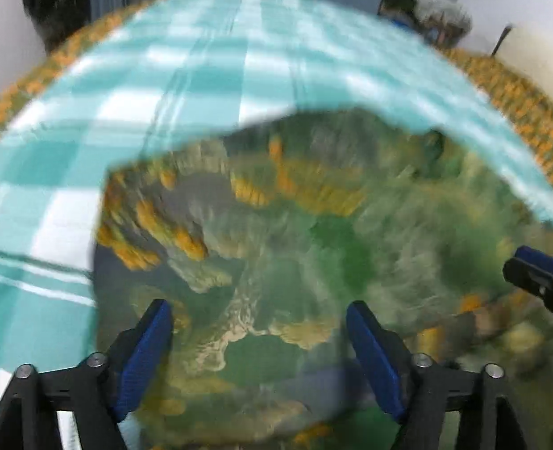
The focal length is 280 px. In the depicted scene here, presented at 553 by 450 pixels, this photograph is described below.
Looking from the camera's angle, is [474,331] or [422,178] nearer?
[474,331]

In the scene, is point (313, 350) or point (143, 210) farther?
point (143, 210)

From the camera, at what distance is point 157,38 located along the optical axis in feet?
1.416

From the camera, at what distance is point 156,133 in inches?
10.03

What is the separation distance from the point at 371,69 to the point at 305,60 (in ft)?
0.564

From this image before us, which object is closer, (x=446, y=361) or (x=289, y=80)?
(x=446, y=361)

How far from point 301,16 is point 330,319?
992mm

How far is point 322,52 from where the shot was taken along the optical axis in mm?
513

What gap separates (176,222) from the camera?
0.517 feet

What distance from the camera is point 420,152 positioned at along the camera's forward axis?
276 mm

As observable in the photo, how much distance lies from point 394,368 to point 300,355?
0.190ft

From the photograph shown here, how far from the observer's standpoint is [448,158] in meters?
0.303

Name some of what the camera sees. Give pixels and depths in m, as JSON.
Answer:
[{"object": "teal checked bedspread", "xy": [188, 69], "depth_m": 0.351}]

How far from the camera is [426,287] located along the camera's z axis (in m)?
0.150

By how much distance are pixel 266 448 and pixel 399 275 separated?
0.122 meters

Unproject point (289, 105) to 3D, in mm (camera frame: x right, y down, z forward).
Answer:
(18, -153, 332)

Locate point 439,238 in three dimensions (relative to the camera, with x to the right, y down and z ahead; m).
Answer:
(0.120, 0.009, 0.177)

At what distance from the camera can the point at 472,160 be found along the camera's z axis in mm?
310
